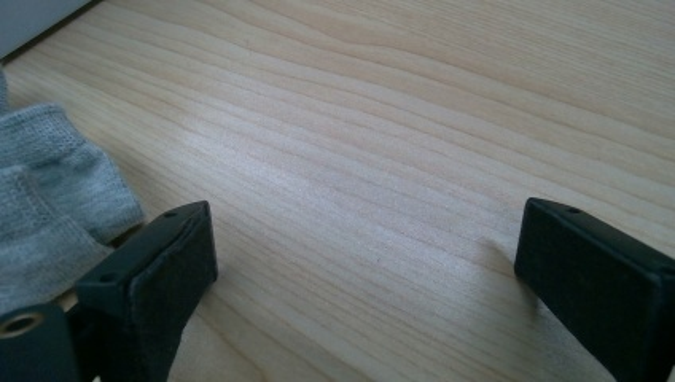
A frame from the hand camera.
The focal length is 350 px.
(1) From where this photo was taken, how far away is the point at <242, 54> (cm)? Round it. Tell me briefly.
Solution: Relative to the camera, the point at <242, 54> sits at a depth of 14 cm.
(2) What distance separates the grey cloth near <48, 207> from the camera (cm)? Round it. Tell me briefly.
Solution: From the lens, the grey cloth near <48, 207> is about 8 cm away.
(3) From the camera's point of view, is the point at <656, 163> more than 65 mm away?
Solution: Yes.
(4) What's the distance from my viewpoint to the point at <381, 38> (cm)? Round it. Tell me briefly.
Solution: From where the picture was taken, the point at <381, 38> is about 14 cm away.
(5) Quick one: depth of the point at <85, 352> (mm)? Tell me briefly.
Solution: The point at <85, 352> appears at a camera distance of 52 mm.
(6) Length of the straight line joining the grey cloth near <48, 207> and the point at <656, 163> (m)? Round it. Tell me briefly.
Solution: As the crow flies, the grey cloth near <48, 207> to the point at <656, 163> is 0.18 m.
